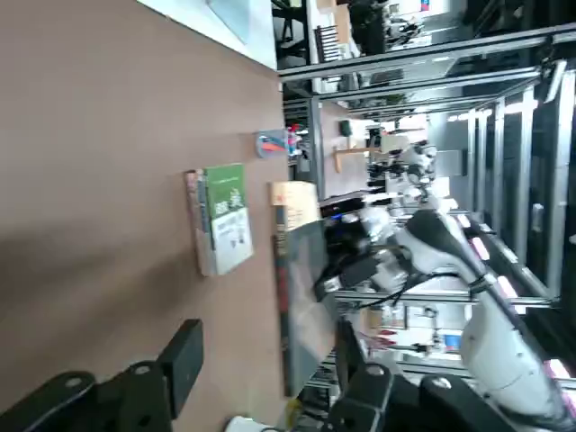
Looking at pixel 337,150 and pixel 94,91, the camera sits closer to pixel 94,91.
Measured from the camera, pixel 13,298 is forty centimetres away.
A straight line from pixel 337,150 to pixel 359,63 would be one hundred seventeen centimetres long.
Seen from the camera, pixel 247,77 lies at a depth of one hundred two centimetres.
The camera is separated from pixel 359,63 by one hundred nineteen centimetres.
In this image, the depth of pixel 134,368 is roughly eleven centimetres.
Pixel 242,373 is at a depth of ninety-five centimetres.
